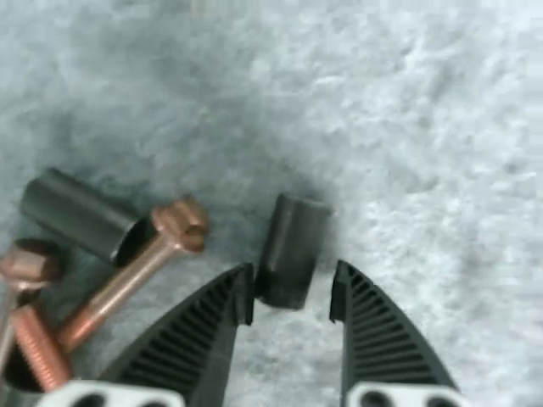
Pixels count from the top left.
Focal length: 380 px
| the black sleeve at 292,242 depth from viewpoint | 116 mm |
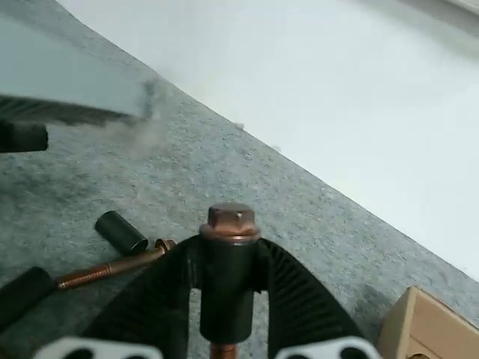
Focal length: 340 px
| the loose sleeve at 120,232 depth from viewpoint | 225 mm |
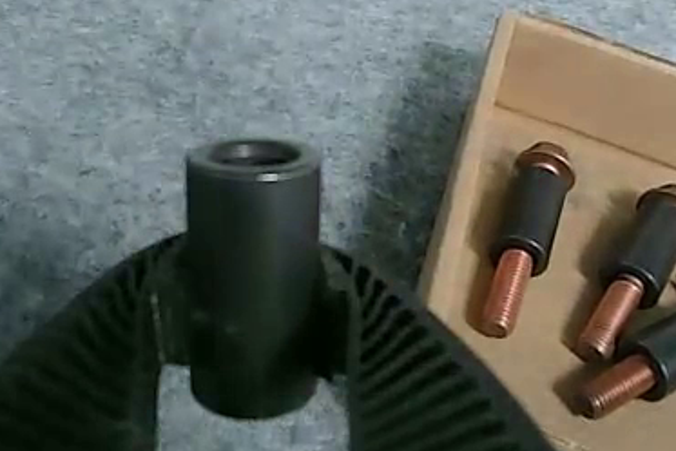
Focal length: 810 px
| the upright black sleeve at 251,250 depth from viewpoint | 112 mm |
